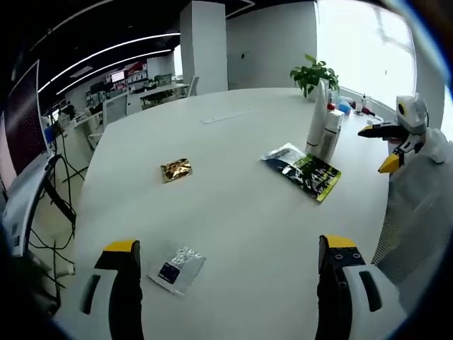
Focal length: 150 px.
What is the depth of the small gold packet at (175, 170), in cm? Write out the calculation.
True span ≈ 6.2 cm
Opposite edges: (163, 174), (191, 165)
Span in pixels = sqrt((191 - 163)^2 + (174 - 165)^2) = 29 px
Depth = focal length * true span / span in pixels = 150 * 6.2 / 29 = 32.1 cm
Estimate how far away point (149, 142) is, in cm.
41.8
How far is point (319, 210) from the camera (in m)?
0.21
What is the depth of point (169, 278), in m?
0.13
